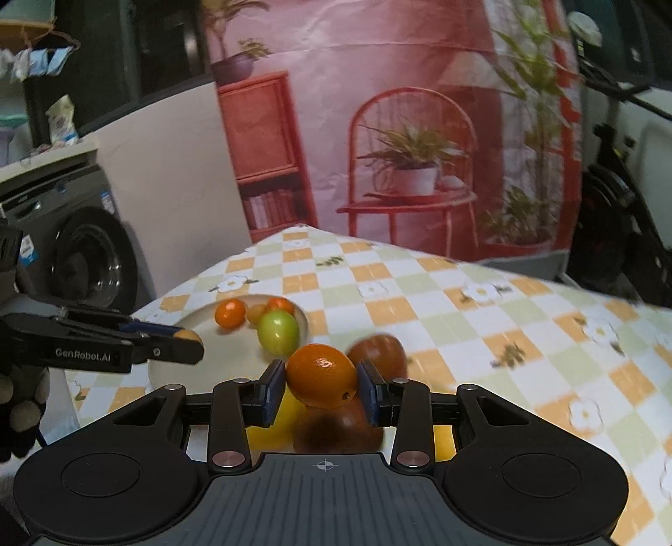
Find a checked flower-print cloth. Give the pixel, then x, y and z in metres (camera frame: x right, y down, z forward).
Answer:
[462,319], at (0.169, 0.030, 0.351)

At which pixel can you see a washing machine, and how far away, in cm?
(84, 252), 101.5 cm

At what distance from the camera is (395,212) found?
36.57 inches

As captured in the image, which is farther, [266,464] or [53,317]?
[53,317]

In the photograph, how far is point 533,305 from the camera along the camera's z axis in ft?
1.129

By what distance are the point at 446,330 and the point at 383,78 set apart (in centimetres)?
74.5

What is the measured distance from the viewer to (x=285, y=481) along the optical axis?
52mm

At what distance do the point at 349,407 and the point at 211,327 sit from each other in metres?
0.261

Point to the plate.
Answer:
(168, 365)

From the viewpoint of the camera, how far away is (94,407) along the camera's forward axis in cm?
29.8

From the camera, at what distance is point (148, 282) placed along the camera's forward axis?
4.420 feet

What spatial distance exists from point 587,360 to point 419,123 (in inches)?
30.85

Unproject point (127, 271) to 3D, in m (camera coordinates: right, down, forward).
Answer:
(-0.808, -0.095, 1.123)

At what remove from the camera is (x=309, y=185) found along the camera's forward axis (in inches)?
34.34

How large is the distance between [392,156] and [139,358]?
33.81 inches

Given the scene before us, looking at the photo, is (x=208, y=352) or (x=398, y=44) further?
(x=398, y=44)

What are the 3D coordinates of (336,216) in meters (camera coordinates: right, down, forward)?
(0.043, -0.236, 0.927)

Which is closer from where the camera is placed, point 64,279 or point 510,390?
point 510,390

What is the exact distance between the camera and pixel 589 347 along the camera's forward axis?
0.845ft

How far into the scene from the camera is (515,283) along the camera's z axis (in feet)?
1.300
